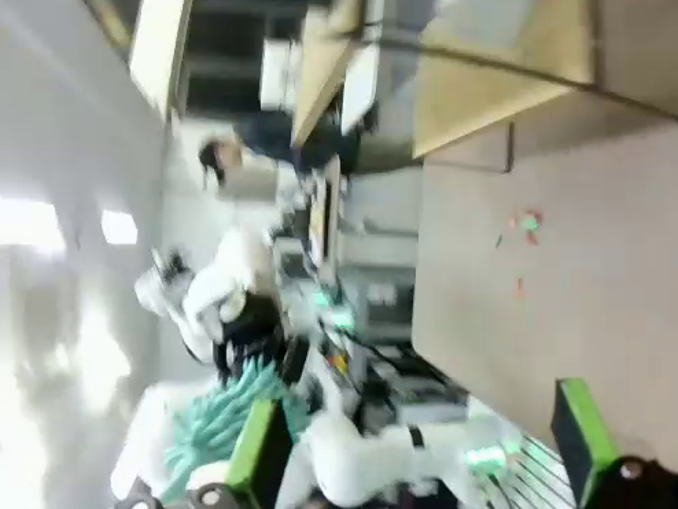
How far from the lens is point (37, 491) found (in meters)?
2.659

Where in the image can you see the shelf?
[498,81]

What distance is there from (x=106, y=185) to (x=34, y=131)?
62.36 inches

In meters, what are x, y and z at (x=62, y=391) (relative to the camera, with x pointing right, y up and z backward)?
(-2.092, -1.025, -3.286)

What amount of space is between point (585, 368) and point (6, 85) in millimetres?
2995

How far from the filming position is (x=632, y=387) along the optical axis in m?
0.451

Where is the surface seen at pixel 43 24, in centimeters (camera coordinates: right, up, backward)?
(-190.6, 147.9, -258.1)

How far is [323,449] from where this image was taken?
837 millimetres

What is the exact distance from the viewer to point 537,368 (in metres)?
0.652

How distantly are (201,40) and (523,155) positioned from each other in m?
6.283

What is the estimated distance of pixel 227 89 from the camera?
6289 mm

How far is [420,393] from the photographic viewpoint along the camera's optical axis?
2558 millimetres

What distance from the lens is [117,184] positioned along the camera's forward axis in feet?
15.075

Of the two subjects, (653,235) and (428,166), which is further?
(428,166)

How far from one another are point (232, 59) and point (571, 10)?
21.416 ft

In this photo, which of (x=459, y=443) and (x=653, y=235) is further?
(x=459, y=443)

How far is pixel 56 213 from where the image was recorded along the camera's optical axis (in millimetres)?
3236

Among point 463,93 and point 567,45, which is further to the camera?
point 463,93
